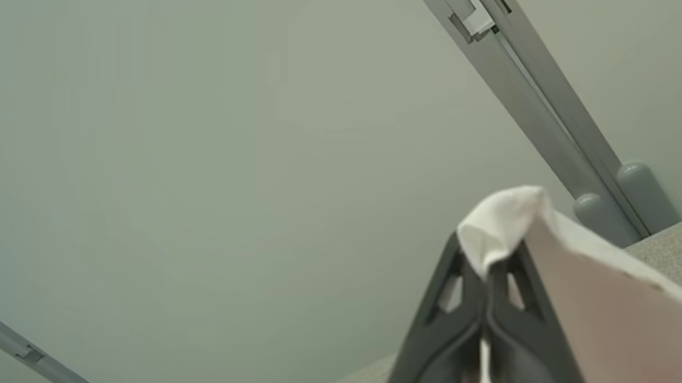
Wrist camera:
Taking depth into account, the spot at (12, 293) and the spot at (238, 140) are 0.492 m apart.
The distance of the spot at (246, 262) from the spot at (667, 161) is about 0.535 m.
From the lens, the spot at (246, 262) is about 0.749 m away.
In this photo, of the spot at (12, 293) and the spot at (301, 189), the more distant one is the spot at (12, 293).
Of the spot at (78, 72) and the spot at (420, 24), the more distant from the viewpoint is the spot at (78, 72).
